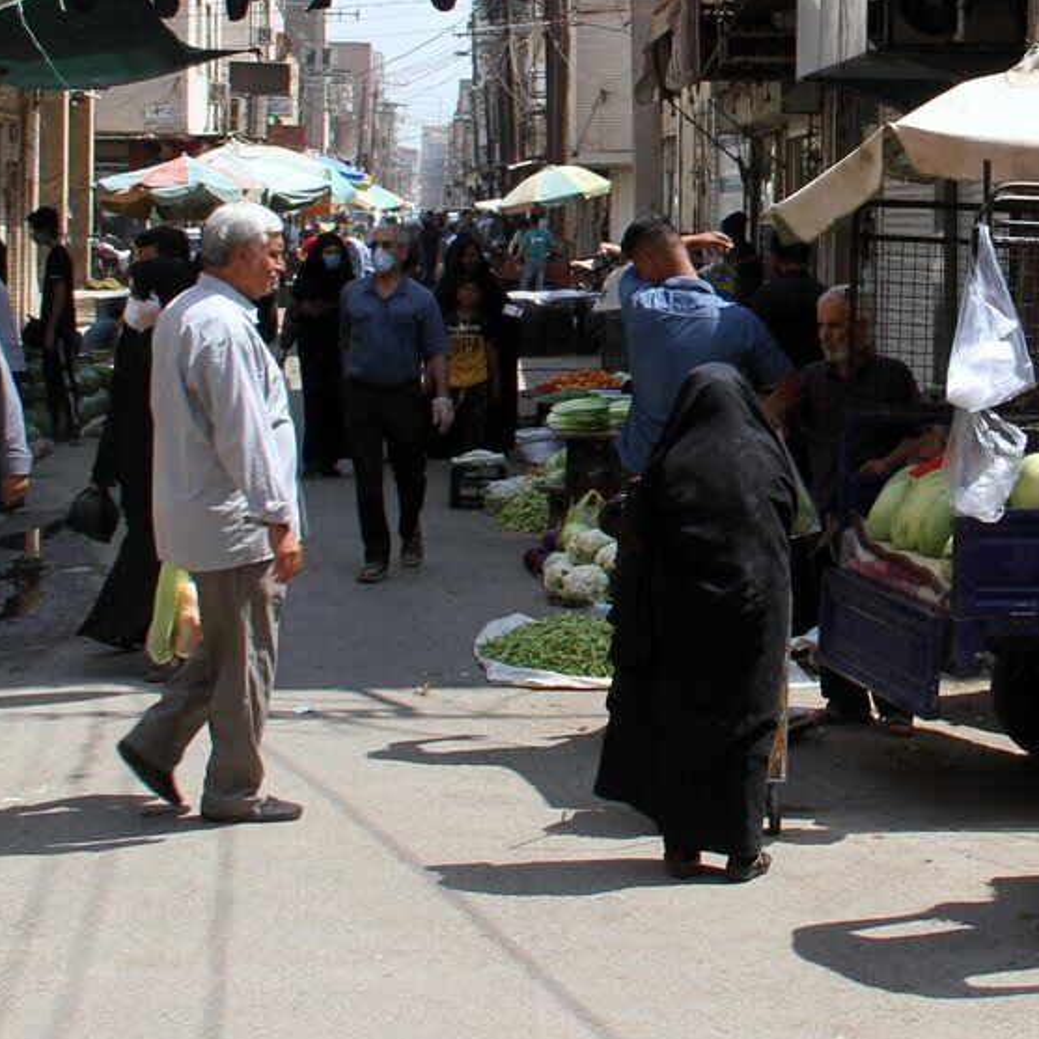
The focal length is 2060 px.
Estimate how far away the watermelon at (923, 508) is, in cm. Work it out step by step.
Edges: (933, 468), (933, 558)
Physical span ≈ 31.0 cm
Span in pixels = 558 − 468 = 90 px
Depth = focal length × physical span ÷ span in pixels = 2060 × 31.0 ÷ 90 = 709.6 cm
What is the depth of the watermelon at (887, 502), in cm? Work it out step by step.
Edges: (900, 470), (874, 541)
Physical span ≈ 27.5 cm
Span in pixels = √((900 − 874)² + (541 − 470)²) = 76 px
Depth = focal length × physical span ÷ span in pixels = 2060 × 27.5 ÷ 76 = 745.4 cm
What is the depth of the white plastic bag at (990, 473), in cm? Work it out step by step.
Edges: (985, 410), (985, 523)
Physical span ≈ 35.2 cm
Span in pixels = 523 − 410 = 113 px
Depth = focal length × physical span ÷ span in pixels = 2060 × 35.2 ÷ 113 = 641.7 cm
